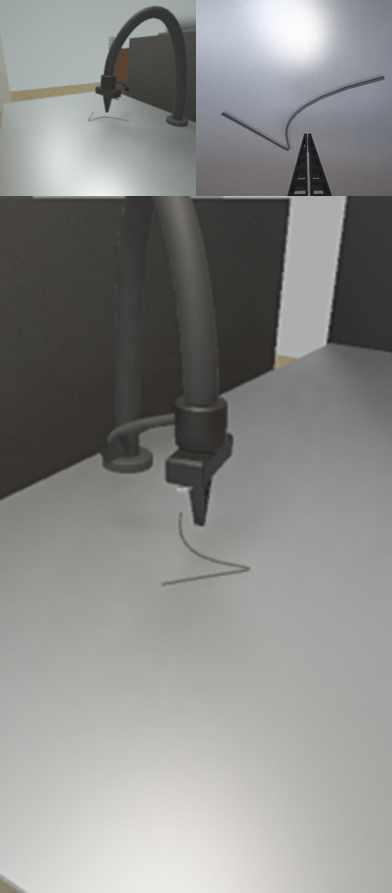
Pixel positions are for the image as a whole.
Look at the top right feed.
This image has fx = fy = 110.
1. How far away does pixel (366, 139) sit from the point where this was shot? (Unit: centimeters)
Approx. 18.3cm
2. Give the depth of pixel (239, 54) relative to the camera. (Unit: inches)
Approx. 4.6in
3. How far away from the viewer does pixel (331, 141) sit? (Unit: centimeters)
Approx. 19.0cm
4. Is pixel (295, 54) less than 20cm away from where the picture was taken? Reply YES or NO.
YES
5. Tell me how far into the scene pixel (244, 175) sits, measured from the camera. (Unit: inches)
Approx. 11.3in
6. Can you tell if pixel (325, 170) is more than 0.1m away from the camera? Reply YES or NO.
YES
